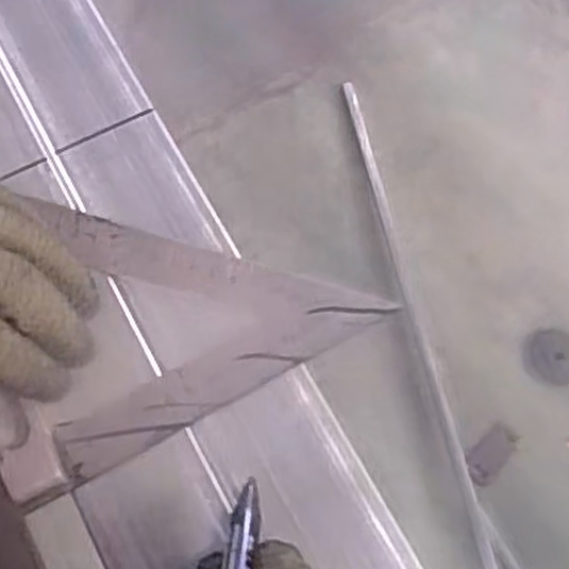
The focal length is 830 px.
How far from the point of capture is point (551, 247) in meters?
1.401

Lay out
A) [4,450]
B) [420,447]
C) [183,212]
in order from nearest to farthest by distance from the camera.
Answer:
[4,450]
[183,212]
[420,447]

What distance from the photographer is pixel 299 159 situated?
1.408 meters

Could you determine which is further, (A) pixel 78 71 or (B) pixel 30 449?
(A) pixel 78 71

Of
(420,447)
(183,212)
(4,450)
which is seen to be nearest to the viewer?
(4,450)

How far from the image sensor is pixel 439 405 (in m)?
1.312

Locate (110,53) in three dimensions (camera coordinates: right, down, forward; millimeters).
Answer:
(-93, -124, 429)

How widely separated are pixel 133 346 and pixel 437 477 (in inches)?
37.86

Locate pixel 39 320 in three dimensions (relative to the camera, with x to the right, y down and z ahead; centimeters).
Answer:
(-10.5, 1.5, 35.2)

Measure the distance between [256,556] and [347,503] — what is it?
0.072 m

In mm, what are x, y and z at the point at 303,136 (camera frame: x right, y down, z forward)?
(31, -252, 1409)

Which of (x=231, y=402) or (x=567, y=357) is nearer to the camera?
(x=231, y=402)

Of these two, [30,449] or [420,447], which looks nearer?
[30,449]

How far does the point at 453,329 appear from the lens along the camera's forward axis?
1.345 meters

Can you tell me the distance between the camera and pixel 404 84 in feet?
4.731

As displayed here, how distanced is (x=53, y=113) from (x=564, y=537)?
108.5 centimetres

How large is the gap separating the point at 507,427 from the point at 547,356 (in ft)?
0.417

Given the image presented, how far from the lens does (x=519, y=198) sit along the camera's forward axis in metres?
1.421

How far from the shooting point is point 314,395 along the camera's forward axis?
0.401 meters

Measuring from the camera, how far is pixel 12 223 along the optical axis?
1.140 feet

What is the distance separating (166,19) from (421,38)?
45.5 cm

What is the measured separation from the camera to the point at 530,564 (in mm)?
1262

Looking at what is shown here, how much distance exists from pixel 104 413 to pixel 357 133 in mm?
1089
